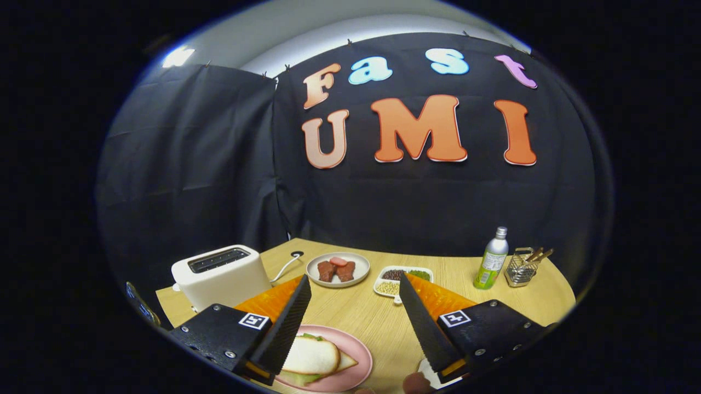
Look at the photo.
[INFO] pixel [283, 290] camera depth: 11 centimeters
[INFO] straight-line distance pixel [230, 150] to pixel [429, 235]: 114 centimeters
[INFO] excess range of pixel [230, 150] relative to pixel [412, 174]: 13 centimeters
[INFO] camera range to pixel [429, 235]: 68 centimeters
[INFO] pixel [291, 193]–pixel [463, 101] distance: 109 centimeters
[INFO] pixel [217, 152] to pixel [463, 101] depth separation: 25 centimeters
